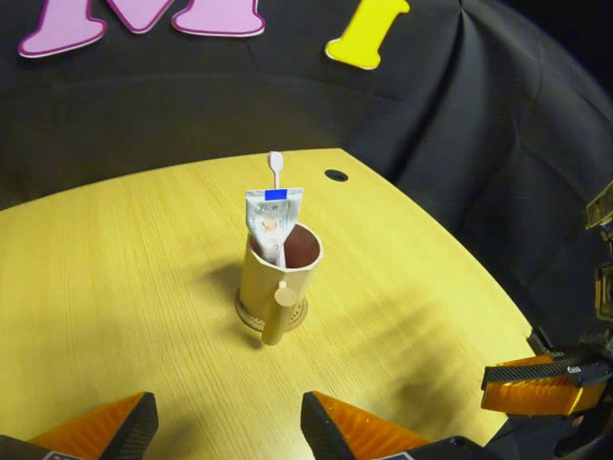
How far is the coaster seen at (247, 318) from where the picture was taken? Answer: It's roughly 31.2 cm from the lens.
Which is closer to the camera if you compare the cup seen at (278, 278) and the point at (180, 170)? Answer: The cup seen at (278, 278), I think.
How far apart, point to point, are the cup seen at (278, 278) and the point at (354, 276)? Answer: It comes to 18.7 cm.
